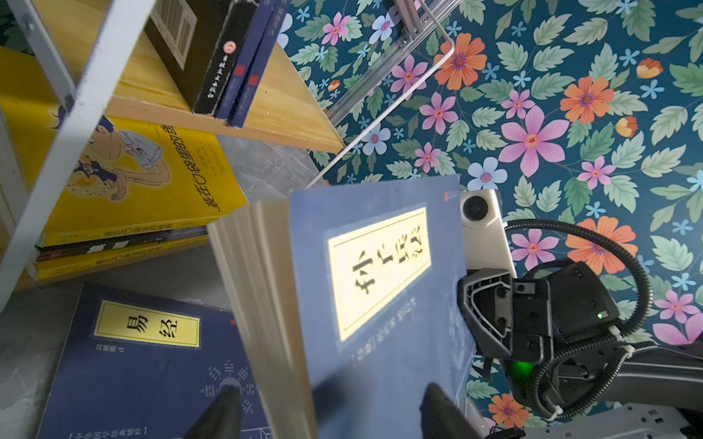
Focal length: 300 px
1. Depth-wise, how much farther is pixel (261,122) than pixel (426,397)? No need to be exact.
144 mm
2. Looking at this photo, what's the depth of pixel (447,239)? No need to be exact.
201 mm
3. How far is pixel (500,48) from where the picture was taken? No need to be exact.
732 mm
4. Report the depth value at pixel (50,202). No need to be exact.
148 mm
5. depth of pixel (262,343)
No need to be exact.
92 mm
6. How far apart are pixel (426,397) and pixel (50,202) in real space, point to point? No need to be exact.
197 mm
